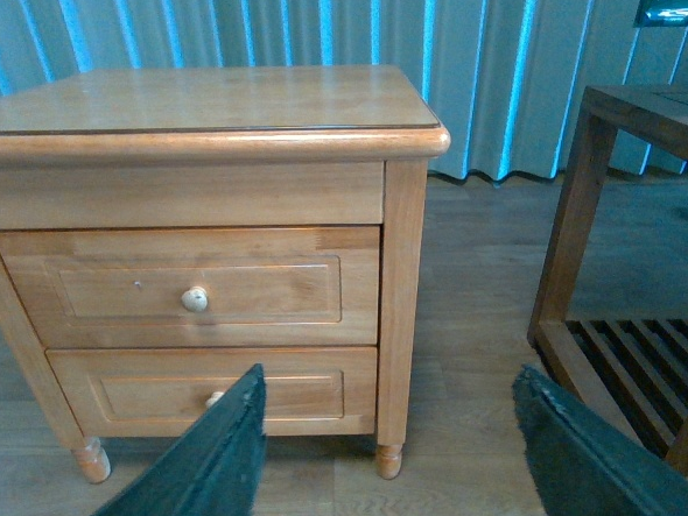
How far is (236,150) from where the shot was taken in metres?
0.389

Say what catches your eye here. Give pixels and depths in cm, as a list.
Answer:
- dark wooden slatted table (574, 207): 75.3 cm

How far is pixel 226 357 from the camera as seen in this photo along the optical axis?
52.0 centimetres

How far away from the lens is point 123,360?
0.522 metres

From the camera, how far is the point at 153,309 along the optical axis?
0.486 metres

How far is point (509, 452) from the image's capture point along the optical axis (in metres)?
0.689

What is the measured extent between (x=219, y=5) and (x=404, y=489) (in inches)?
54.81

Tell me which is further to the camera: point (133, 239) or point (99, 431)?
point (99, 431)

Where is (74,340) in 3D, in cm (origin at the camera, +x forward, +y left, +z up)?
(50.7, 29.9, -9.2)

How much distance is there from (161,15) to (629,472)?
1.626 meters

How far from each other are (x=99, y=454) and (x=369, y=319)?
1.438 feet

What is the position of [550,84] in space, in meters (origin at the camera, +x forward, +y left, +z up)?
(1.496, -0.666, 0.559)

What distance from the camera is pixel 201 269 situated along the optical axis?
463 millimetres

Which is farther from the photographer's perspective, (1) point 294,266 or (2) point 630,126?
(2) point 630,126

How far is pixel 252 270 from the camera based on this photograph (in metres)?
0.464

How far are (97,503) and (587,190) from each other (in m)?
0.862

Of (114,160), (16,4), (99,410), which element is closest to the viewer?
(114,160)

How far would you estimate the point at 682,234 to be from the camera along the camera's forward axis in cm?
131.0
